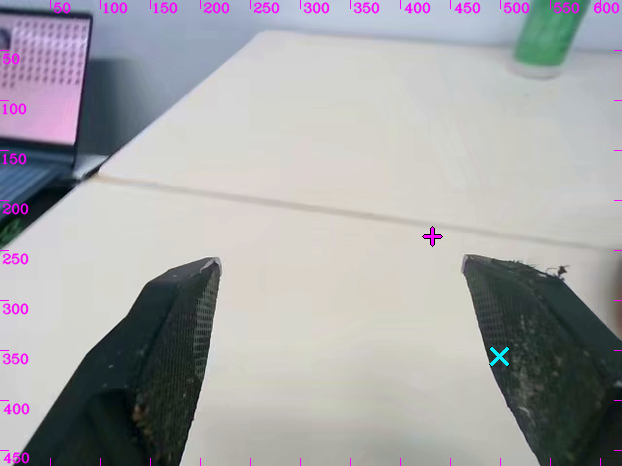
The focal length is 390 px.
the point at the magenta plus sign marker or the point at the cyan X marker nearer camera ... the point at the cyan X marker
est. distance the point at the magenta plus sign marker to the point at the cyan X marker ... 140 millimetres
